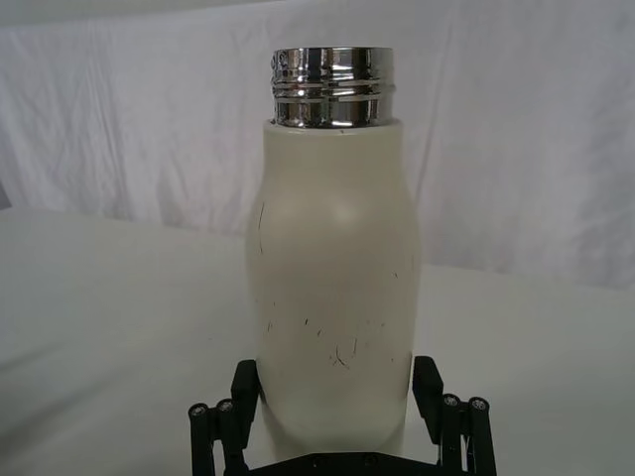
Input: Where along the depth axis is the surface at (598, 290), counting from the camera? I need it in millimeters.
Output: 418
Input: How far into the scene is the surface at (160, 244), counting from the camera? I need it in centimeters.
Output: 55.7
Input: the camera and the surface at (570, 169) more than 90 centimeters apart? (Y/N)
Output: N.
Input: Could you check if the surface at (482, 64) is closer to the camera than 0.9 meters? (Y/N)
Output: Y.
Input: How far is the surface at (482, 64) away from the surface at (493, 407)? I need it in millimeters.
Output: 356
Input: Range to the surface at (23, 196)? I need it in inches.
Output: 31.5
